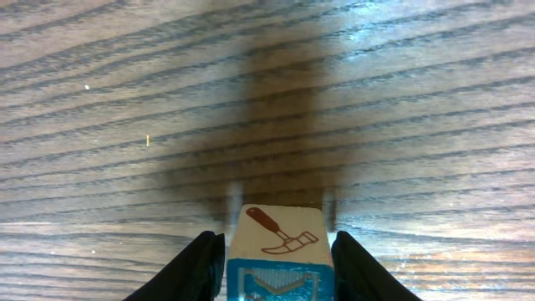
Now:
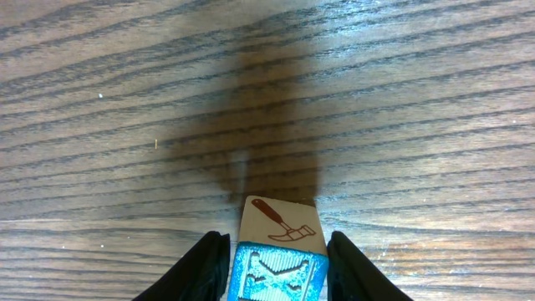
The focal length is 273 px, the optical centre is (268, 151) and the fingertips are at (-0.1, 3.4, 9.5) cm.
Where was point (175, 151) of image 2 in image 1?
[169, 149]
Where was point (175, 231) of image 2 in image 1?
[170, 236]
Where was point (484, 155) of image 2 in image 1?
[523, 153]
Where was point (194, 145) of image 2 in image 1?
[189, 142]
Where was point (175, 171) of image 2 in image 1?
[169, 171]
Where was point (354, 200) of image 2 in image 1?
[369, 204]
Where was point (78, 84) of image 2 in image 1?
[62, 75]
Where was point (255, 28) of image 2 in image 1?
[255, 8]
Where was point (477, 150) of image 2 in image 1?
[515, 147]
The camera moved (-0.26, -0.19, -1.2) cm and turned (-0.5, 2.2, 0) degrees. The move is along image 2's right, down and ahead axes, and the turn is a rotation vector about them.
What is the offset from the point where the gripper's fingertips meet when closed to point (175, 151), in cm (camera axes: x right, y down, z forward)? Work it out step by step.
In image 1: (169, 149)
Lens distortion: small
Corrected for the turn = (169, 149) rotated by (0.5, -2.2, 0) degrees = (157, 147)
Shift in x = 157 - 175 = -18 px
Pixels from centre = 157 - 268 = -111 px
Depth = (focal length * move right - pixels from centre * move ahead) / shift = (273 * (-0.26) - (-111) * (-1.2)) / (-18) = (-70.98 - 133.2) / (-18) = -204.18 / (-18) = 11.3 cm
Right of the camera = (x - centre x) * depth / focal length = (175 - 268) * 11.3 / 273 = -3.8 cm
Down from the camera = (y - centre y) * depth / focal length = (151 - 151) * 11.3 / 273 = 0.0 cm
Offset = (right, down, depth) - fingertips = (-3.8, 0.0, 11.3) - (-0.1, 3.4, 9.5) = (-3.7, -3.4, 1.8) cm
If I closed now, would that point be between the fingertips? no
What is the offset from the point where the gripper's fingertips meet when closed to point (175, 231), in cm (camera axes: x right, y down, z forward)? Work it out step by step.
In image 1: (170, 236)
Lens distortion: small
Corrected for the turn = (170, 236) rotated by (0.5, -2.2, 0) degrees = (158, 235)
Shift in x = 158 - 175 = -17 px
Pixels from centre = 158 - 268 = -110 px
Depth = (focal length * move right - pixels from centre * move ahead) / shift = (273 * (-0.26) - (-110) * (-1.2)) / (-17) = (-70.98 - 132) / (-17) = -202.98 / (-17) = 11.9 cm
Right of the camera = (x - centre x) * depth / focal length = (175 - 268) * 11.9 / 273 = -4.1 cm
Down from the camera = (y - centre y) * depth / focal length = (231 - 151) * 11.9 / 273 = 3.5 cm
Offset = (right, down, depth) - fingertips = (-4.1, 3.5, 11.9) - (-0.1, 3.4, 9.5) = (-4.0, 0.1, 2.4) cm
If I closed now, would that point be between the fingertips? no
